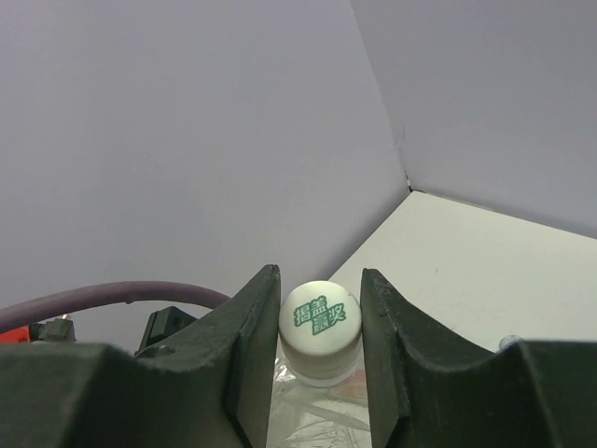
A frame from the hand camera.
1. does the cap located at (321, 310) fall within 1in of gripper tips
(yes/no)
Yes
